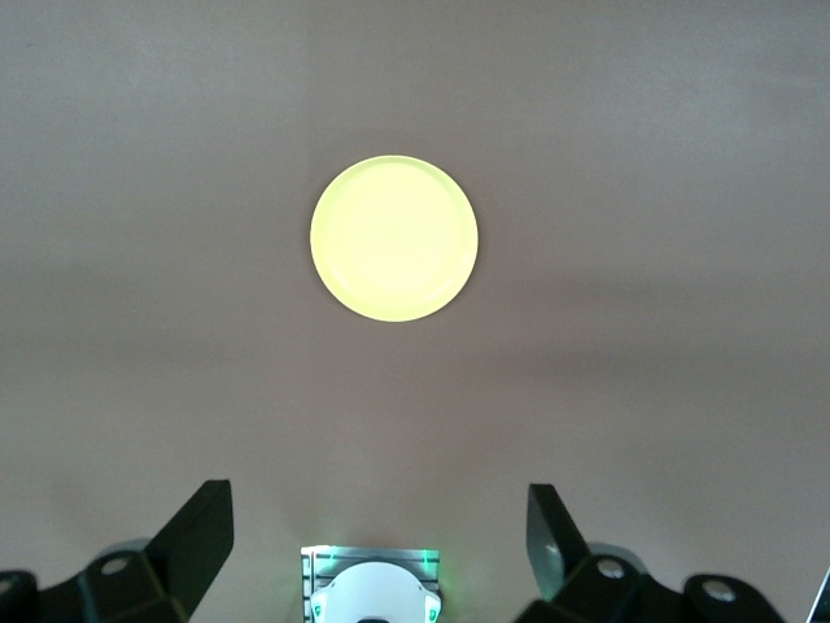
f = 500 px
Going 30 cm along the direction the fingers point: short of the yellow plate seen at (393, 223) still?
[A] Yes [B] No
Answer: [A]
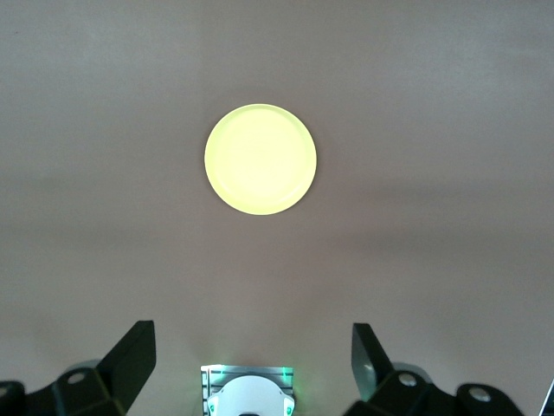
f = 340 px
Going 30 cm along the direction the fingers point: short of the yellow plate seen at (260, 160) still?
[A] No [B] Yes
Answer: [B]
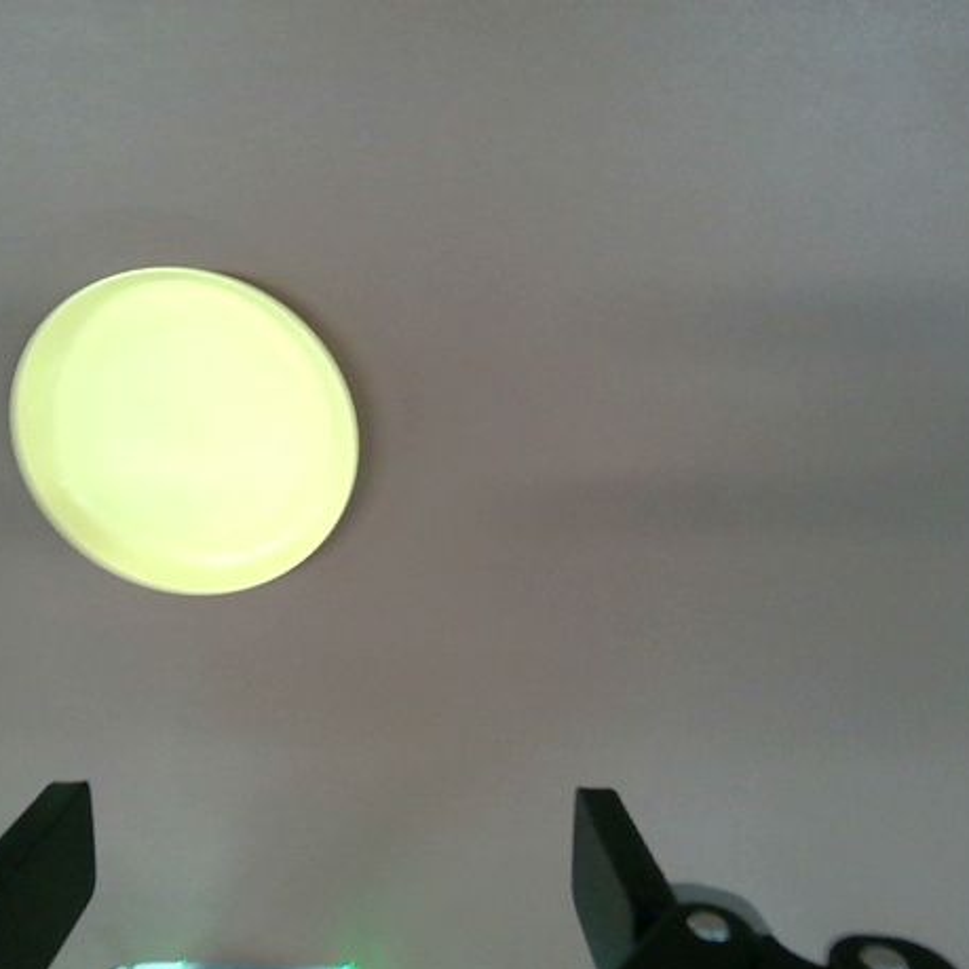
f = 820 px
Going 60 cm along the direction the fingers point: short of the yellow plate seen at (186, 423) still?
[A] Yes [B] No
Answer: [B]
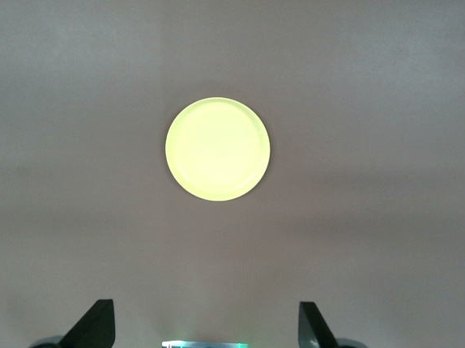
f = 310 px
Going 20 cm along the direction the fingers point: short of the yellow plate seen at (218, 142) still?
[A] Yes [B] No
Answer: [A]
